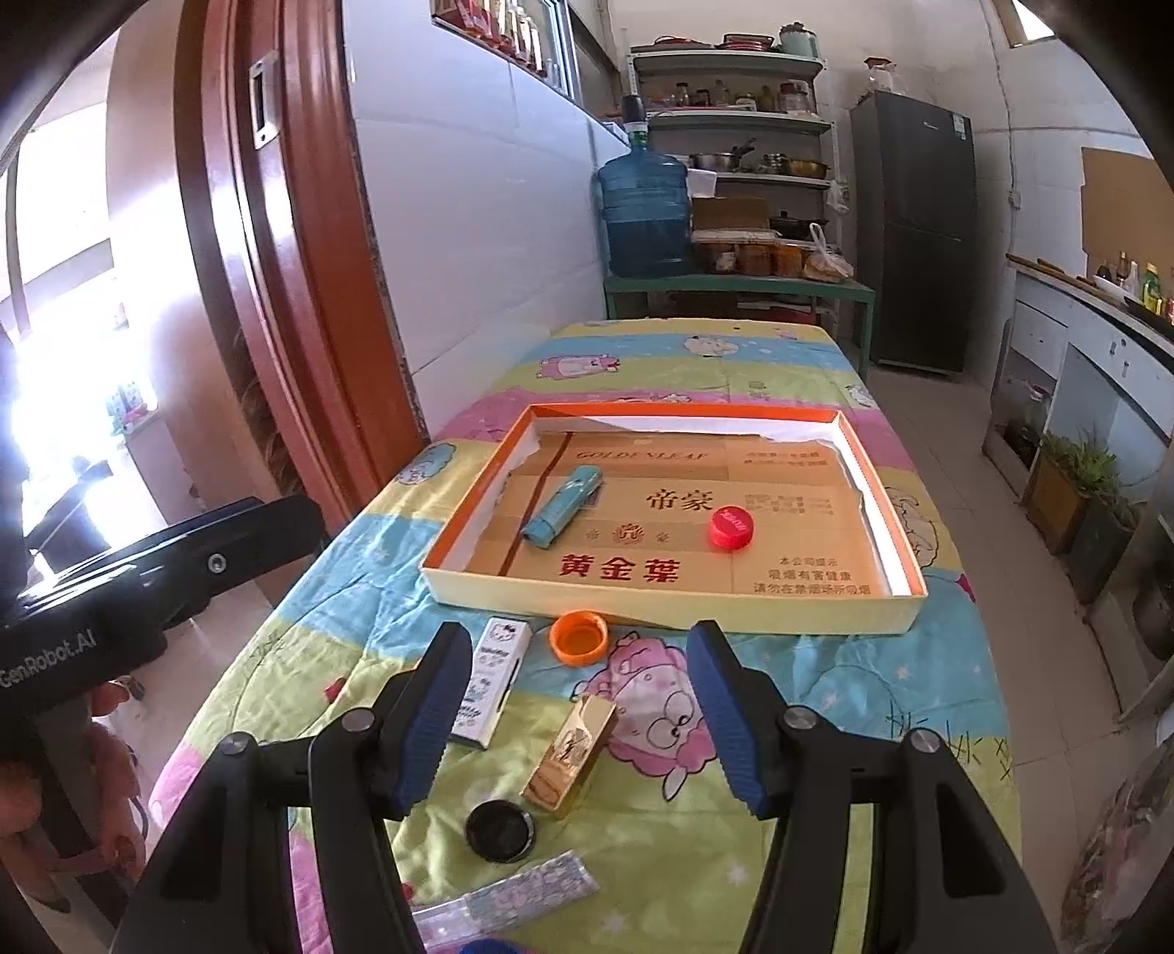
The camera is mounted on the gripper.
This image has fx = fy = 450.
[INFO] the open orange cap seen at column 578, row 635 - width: 3.4 centimetres
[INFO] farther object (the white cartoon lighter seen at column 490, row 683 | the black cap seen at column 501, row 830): The white cartoon lighter
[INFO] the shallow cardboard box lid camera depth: 22.8 centimetres
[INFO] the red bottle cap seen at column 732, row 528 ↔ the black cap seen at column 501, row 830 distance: 22.2 centimetres
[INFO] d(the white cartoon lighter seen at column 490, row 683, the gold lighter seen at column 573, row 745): 5.9 centimetres
